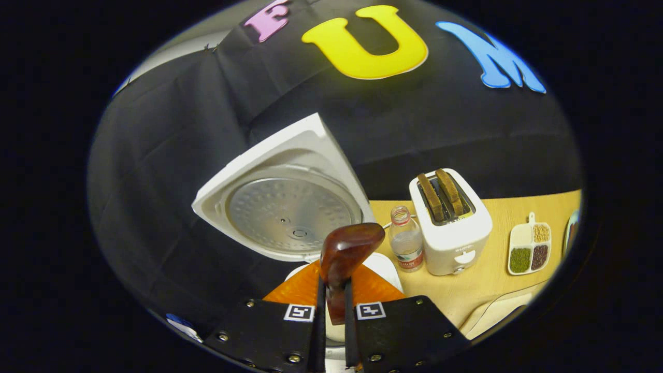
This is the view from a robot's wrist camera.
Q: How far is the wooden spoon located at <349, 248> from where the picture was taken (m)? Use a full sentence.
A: Seen from the camera, the wooden spoon located at <349, 248> lies at a depth of 0.081 metres.
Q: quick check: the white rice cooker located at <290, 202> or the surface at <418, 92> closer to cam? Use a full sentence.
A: Of the surface at <418, 92> and the white rice cooker located at <290, 202>, the one nearer the lens is the white rice cooker located at <290, 202>.
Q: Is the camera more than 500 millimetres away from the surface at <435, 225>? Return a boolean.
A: False
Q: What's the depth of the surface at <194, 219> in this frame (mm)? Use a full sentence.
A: Along the camera's viewing axis, the surface at <194, 219> is 743 millimetres out.
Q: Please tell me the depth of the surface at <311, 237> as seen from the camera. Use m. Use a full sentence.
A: The camera sees the surface at <311, 237> at a depth of 0.231 metres.
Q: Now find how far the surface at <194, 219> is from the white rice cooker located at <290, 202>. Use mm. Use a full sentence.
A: Measured point to point, the white rice cooker located at <290, 202> and the surface at <194, 219> are 1000 millimetres apart.
